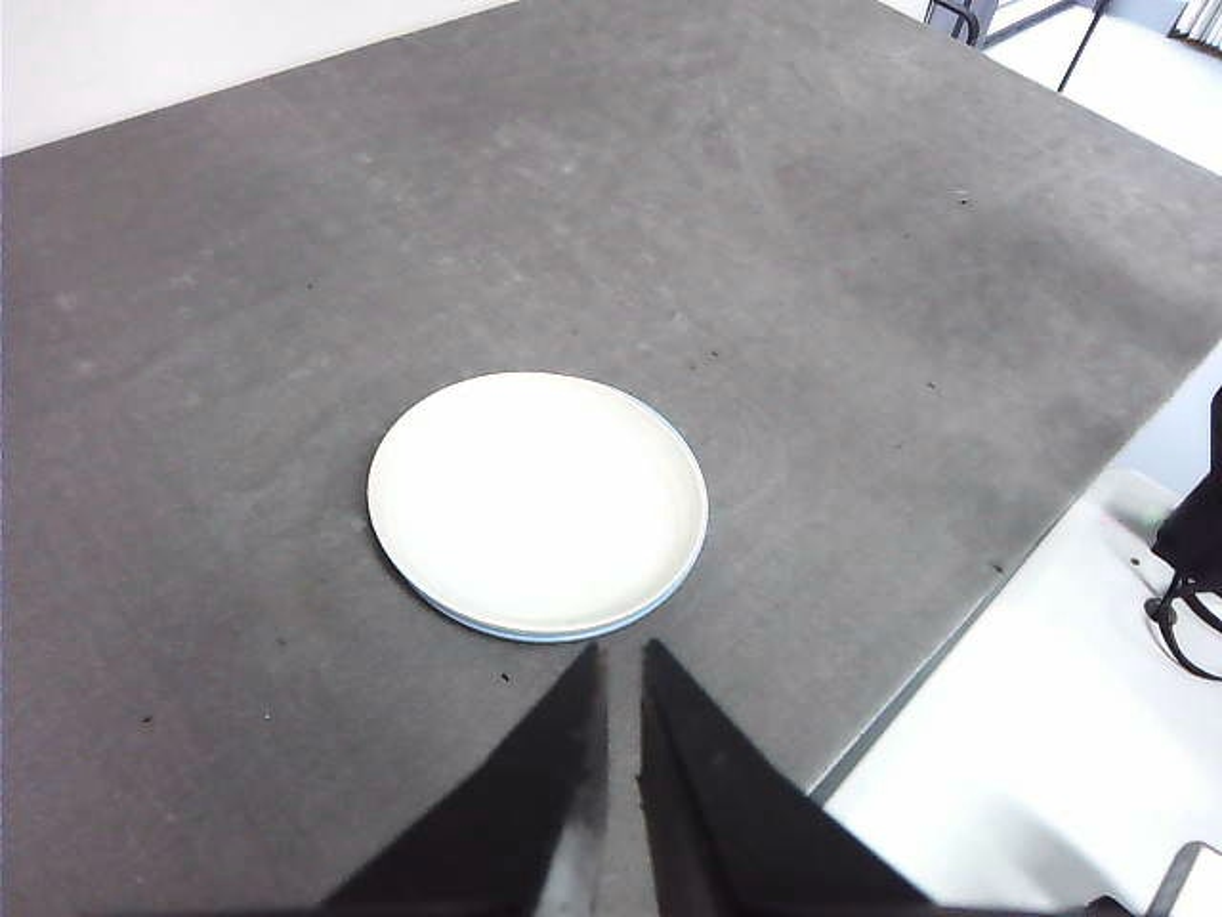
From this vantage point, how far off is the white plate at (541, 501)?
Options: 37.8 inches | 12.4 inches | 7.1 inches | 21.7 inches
21.7 inches
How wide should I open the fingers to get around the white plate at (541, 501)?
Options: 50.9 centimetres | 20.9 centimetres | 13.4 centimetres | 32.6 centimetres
20.9 centimetres
